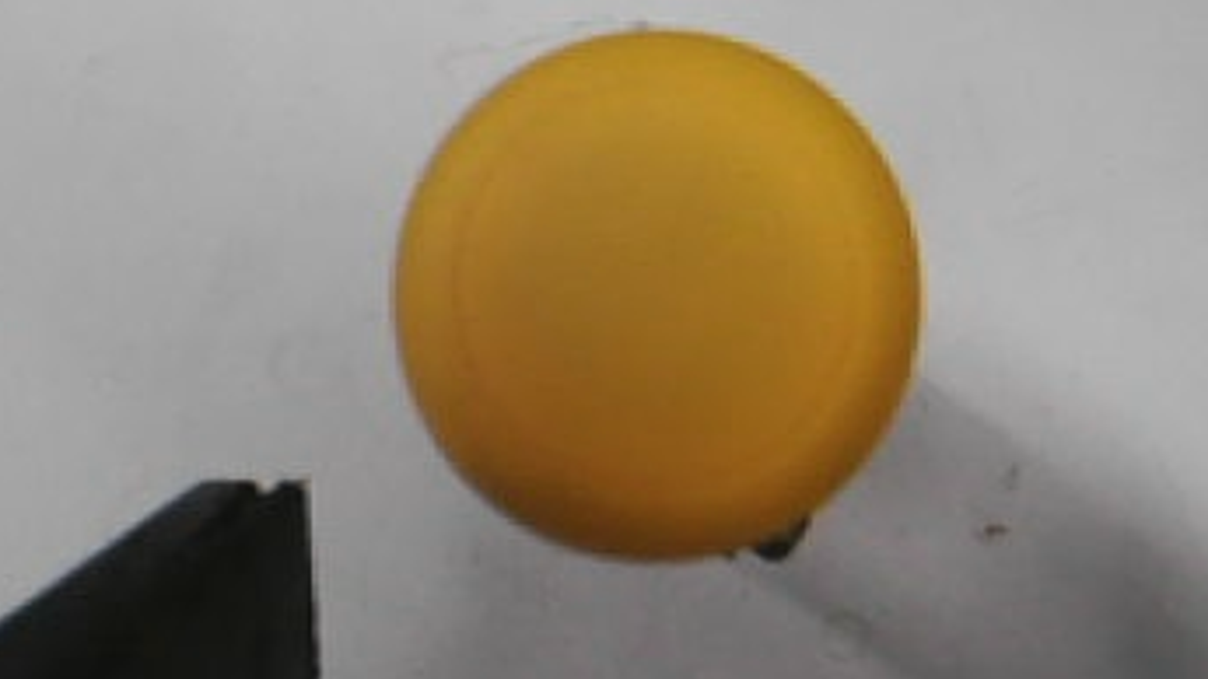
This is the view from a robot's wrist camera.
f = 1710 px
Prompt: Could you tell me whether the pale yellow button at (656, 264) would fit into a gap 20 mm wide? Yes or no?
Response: No.

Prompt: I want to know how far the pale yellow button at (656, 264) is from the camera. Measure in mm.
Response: 124 mm.

